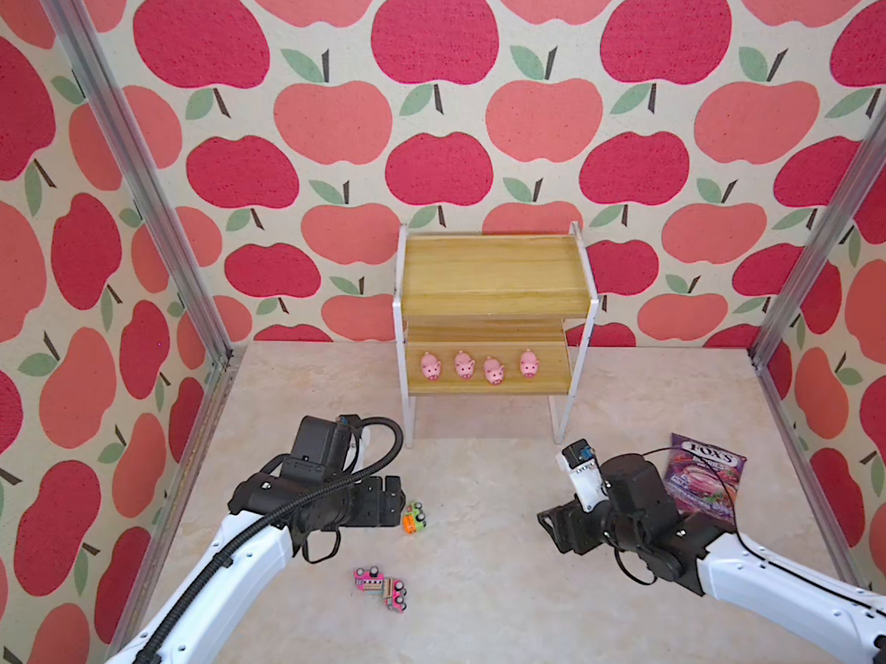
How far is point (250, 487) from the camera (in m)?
0.571
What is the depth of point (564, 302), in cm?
83.6
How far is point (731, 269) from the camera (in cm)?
112.3
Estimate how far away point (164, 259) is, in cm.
105.3
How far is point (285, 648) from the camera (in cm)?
84.5
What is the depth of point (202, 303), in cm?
114.6
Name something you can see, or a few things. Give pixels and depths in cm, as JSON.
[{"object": "pink pig toy", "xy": [430, 366], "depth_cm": 95.8}, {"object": "pink green toy truck", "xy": [394, 590], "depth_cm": 87.4}, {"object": "pink pig toy near shelf", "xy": [529, 363], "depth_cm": 96.3}, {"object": "pink toy car", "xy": [371, 581], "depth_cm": 88.2}, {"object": "wooden two-tier shelf", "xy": [498, 313], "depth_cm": 82.3}, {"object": "pink pig toy", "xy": [464, 364], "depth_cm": 95.9}]
